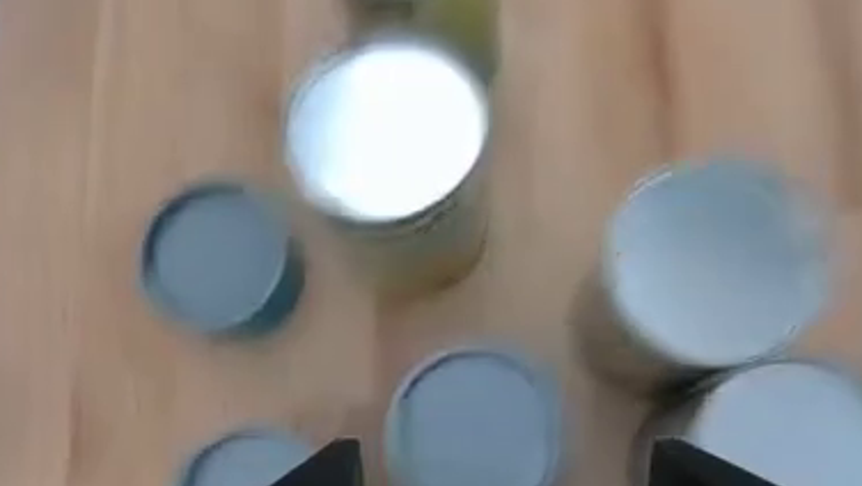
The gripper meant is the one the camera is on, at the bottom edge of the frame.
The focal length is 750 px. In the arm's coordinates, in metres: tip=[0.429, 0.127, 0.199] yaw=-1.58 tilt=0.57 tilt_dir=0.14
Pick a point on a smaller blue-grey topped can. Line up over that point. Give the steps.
Smaller blue-grey topped can: pixel (473, 432)
Going straight down, the gripper lands at: (522, 484)
Offset right in the picture ≈ -0.017 m
Offset up in the picture ≈ 0.018 m
Picture right, in the arm's axes = (cos(yaw), sin(yaw)) = (cos(-1.58), sin(-1.58)) = (-0.009, -1.000)
Picture up, in the arm's axes = (-sin(yaw), cos(yaw)) = (1.000, -0.009)
Move = offset right × picture right + offset up × picture up = -0.017 × (-0.009, -1.000) + 0.018 × (1.000, -0.009) = (0.018, 0.017) m
Goal = tip + move = (0.429, 0.127) + (0.018, 0.017) = (0.447, 0.144) m
Length of the move = √(0.018² + 0.017²) = 0.025 m
Lined up before moving (within 0.02 m)? 0.025 ≥ 0.02, so no
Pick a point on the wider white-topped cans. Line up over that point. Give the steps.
Wider white-topped cans: pixel (386, 131)
Going straight down, the gripper lands at: (522, 484)
Offset right in the picture ≈ -0.042 m
Offset up in the picture ≈ 0.112 m
Picture right, in the arm's axes = (cos(yaw), sin(yaw)) = (cos(-1.58), sin(-1.58)) = (-0.009, -1.000)
Picture up, in the arm's axes = (-sin(yaw), cos(yaw)) = (1.000, -0.009)
Move = offset right × picture right + offset up × picture up = -0.042 × (-0.009, -1.000) + 0.112 × (1.000, -0.009) = (0.112, 0.041) m
Goal = tip + move = (0.429, 0.127) + (0.112, 0.041) = (0.541, 0.168) m
Length of the move = √(0.112² + 0.041²) = 0.119 m
Lined up before moving (within 0.02 m)? 0.119 ≥ 0.02, so no
